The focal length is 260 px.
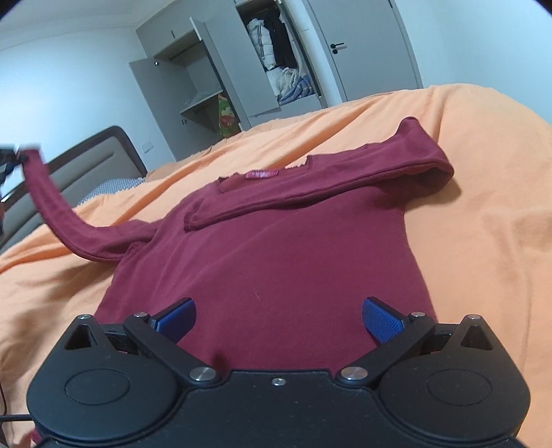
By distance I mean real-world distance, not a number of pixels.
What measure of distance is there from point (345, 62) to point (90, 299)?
2.848 meters

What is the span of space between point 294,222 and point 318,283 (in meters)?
0.080

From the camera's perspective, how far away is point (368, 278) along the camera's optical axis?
17.8 cm

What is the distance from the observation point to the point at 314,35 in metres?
2.026

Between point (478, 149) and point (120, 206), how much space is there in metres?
0.916

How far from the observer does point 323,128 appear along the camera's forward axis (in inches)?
20.36

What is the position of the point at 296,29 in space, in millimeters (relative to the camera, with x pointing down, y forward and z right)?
(-2144, 1987, 165)

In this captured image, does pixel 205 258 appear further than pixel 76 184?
No

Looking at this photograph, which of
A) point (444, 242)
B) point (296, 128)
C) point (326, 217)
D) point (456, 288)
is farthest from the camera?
point (296, 128)

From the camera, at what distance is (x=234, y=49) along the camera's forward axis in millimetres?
2196

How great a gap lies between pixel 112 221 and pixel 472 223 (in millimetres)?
736

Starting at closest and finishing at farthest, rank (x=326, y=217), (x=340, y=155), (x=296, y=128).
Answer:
(x=326, y=217), (x=340, y=155), (x=296, y=128)

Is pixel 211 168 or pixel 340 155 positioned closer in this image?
pixel 340 155

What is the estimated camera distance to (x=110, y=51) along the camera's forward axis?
177.5 centimetres

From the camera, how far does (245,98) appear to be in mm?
2563

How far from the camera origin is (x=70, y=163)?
1380mm

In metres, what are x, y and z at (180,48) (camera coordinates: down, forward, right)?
(-2.431, 2.442, -1.276)

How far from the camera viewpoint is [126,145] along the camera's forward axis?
6.149 feet

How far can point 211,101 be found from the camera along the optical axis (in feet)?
9.802

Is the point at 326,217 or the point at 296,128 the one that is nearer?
the point at 326,217

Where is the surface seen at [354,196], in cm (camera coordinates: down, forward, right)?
(-4.3, 25.1, 7.5)

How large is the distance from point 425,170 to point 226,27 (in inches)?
115.85

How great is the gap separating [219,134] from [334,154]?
3.320 meters
